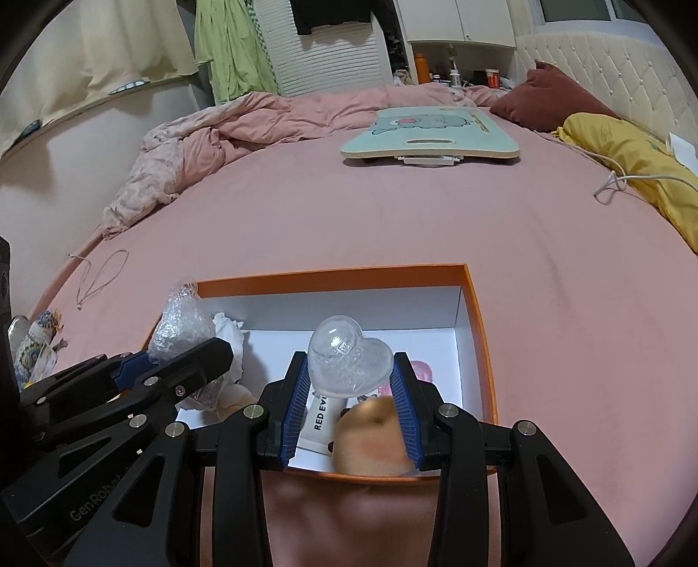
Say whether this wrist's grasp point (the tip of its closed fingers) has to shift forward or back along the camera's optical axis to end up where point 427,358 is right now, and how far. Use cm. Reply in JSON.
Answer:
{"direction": "forward", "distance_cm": 6.0}

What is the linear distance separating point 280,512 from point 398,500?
7.5 cm

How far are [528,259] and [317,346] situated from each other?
241 millimetres

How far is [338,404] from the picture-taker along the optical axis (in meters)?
0.164

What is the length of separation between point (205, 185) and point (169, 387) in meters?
0.872

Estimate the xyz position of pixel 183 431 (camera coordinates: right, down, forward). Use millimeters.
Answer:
(-49, 42, 61)

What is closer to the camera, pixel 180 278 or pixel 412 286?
pixel 412 286

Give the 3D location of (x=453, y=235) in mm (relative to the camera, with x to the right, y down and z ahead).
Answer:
(121, -65, 286)

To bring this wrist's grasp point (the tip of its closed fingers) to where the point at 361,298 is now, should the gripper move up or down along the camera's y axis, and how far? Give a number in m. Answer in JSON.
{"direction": "up", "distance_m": 0.031}

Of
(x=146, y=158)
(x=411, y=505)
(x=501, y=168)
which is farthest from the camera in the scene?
(x=146, y=158)

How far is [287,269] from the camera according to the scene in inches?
12.02

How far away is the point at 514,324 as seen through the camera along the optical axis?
0.187 m

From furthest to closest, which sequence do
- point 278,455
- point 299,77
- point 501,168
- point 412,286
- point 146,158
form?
point 299,77 > point 146,158 > point 501,168 > point 412,286 > point 278,455

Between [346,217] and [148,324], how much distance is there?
31.6cm

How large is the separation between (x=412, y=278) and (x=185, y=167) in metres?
0.960

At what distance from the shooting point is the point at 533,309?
0.626ft

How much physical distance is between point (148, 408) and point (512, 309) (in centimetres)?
24.9

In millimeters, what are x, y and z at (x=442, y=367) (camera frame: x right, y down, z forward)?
(69, 55, 182)

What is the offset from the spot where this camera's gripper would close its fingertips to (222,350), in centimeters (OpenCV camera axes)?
(-6.5, -0.6, -0.3)

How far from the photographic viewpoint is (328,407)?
16.4cm

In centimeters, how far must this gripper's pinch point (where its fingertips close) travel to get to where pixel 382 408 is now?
3.4

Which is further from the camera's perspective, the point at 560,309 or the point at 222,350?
the point at 560,309

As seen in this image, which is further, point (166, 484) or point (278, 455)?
point (278, 455)

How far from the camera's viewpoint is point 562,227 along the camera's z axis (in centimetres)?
25.4

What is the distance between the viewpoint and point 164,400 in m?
0.080

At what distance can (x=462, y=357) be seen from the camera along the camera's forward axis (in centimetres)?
17.1

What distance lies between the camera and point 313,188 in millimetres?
475
